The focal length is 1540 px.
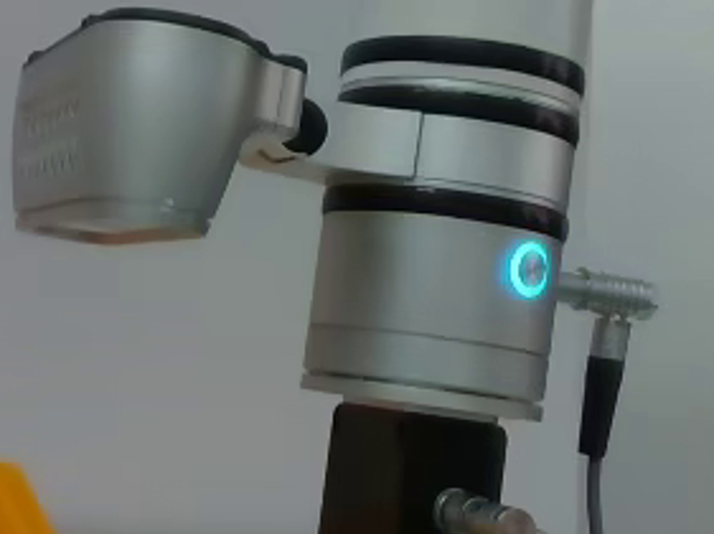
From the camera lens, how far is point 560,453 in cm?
82.8

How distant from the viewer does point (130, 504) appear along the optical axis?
86.1 cm

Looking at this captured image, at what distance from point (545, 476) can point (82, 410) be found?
0.26 metres

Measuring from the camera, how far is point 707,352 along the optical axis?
2.67 meters

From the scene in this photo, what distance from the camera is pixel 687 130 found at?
2624 mm

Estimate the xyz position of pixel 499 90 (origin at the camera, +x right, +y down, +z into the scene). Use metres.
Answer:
(0.032, -0.040, 0.354)

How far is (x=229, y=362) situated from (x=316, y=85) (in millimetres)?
158

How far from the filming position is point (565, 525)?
2.729ft

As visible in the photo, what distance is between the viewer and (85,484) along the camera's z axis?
86.4cm

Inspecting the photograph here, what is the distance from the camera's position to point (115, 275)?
0.85m

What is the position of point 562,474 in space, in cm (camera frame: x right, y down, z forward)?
(10.6, 10.8, 82.9)

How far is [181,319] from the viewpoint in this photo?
2.786 ft

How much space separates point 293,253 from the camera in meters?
0.84

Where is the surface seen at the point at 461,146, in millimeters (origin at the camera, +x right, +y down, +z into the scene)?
(23, -27, 352)

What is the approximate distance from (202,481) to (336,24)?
10.27 inches
